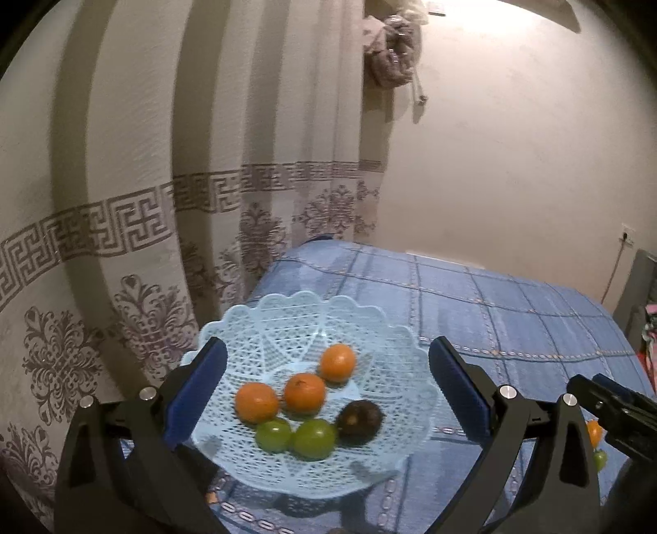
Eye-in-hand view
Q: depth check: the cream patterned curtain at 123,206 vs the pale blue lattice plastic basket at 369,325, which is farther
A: The pale blue lattice plastic basket.
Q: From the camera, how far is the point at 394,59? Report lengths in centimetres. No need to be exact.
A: About 68 cm.
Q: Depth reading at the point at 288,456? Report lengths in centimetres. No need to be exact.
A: About 16 cm.
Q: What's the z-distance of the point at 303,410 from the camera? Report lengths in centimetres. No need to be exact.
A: About 19 cm.
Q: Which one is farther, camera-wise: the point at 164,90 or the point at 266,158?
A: The point at 266,158.
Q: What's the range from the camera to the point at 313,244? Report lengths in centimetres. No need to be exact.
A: About 55 cm.
